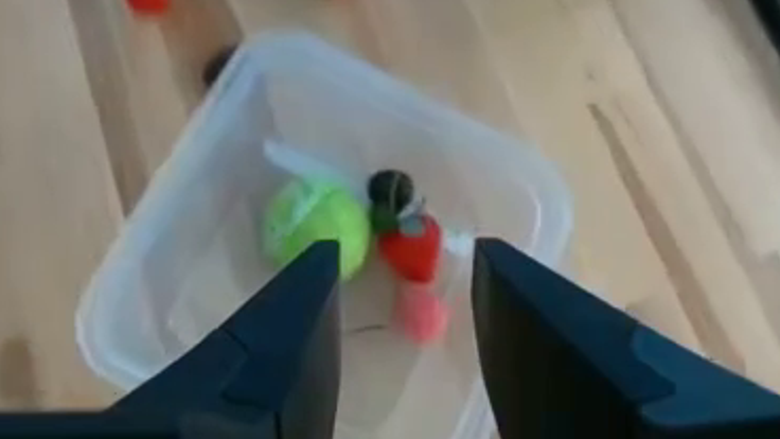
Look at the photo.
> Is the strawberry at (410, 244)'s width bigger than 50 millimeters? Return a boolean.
False
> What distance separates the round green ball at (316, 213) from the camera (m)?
Around 0.320 meters.
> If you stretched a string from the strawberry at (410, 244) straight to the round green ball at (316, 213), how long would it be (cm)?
Straight line: 5.2 centimeters.
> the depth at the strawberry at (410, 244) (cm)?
33.9 centimeters.
